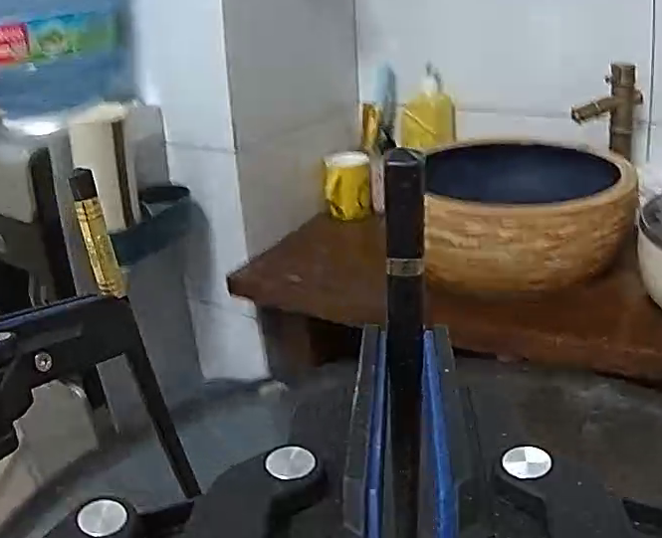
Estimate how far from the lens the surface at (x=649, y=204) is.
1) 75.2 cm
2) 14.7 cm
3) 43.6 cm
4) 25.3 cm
1

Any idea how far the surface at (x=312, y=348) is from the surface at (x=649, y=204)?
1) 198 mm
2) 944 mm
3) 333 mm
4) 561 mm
4

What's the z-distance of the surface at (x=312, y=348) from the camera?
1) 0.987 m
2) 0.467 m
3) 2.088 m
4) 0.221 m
1

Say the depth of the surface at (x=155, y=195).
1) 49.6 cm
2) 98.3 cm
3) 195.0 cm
2

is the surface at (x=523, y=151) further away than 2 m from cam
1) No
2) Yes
1

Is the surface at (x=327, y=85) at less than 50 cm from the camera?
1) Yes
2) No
2

